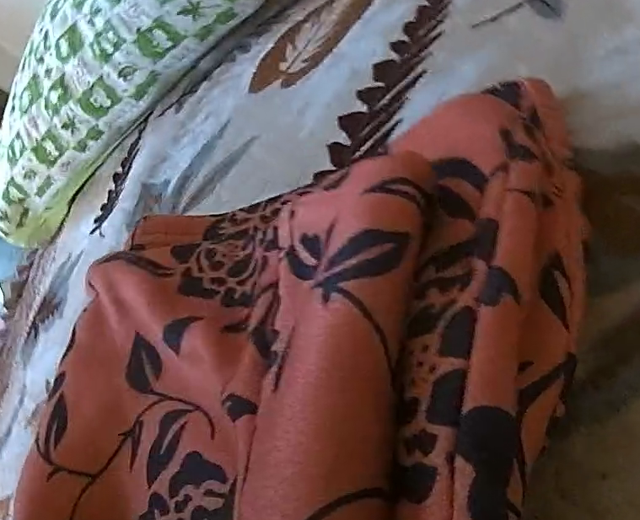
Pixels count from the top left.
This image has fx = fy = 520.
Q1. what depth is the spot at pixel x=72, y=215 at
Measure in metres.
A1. The spot at pixel x=72, y=215 sits about 0.619 m away.

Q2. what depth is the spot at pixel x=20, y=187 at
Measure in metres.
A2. The spot at pixel x=20, y=187 sits about 0.571 m away.

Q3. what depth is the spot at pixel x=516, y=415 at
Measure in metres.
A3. The spot at pixel x=516, y=415 sits about 0.081 m away.

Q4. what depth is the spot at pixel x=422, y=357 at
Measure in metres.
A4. The spot at pixel x=422, y=357 sits about 0.092 m away.

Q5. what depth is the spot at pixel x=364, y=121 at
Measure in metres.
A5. The spot at pixel x=364, y=121 sits about 0.264 m away.

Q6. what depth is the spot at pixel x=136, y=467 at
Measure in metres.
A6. The spot at pixel x=136, y=467 sits about 0.162 m away.

